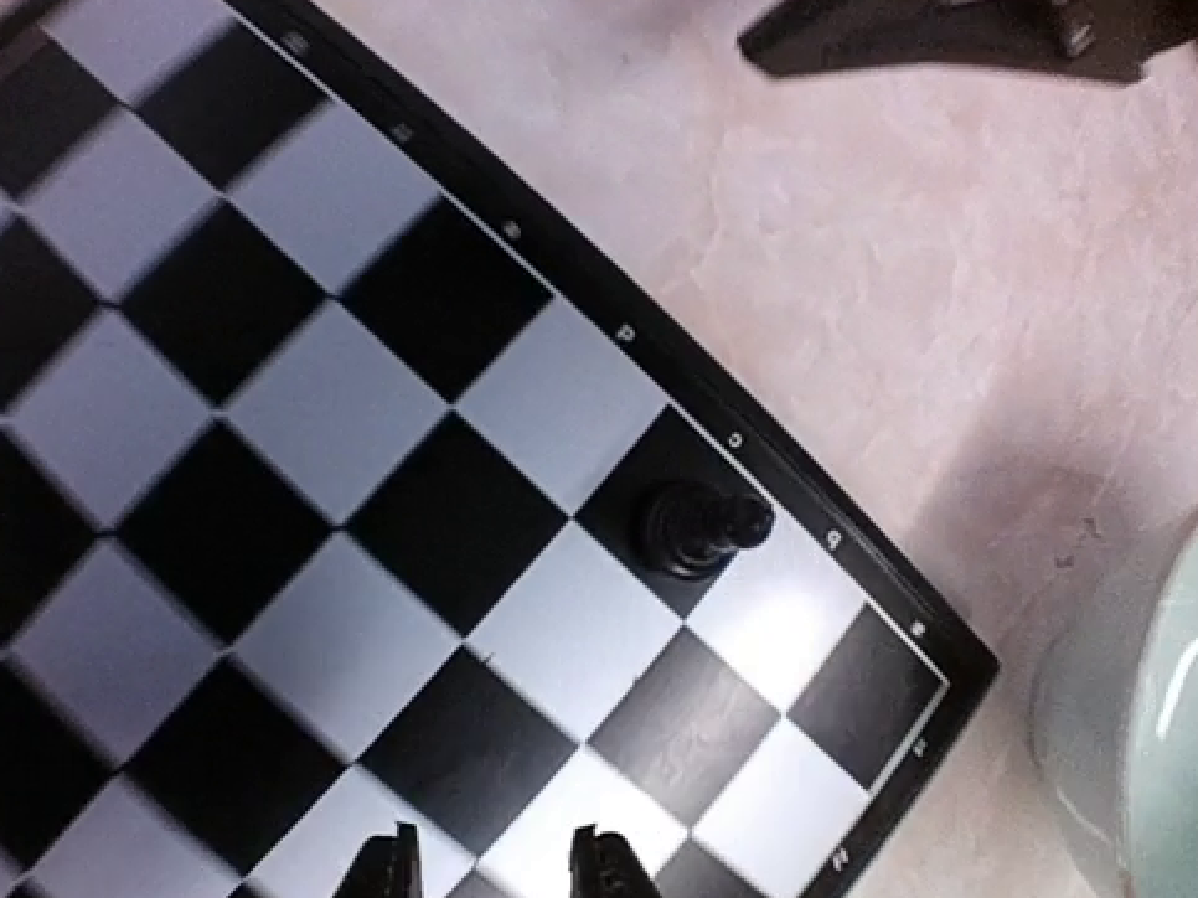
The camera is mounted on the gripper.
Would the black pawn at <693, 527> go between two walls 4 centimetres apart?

Yes

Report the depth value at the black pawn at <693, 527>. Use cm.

17.1 centimetres

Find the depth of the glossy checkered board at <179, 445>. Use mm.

159 millimetres

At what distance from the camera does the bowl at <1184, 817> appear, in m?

0.175 metres

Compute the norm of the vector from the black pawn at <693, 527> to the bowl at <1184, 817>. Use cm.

17.9 centimetres

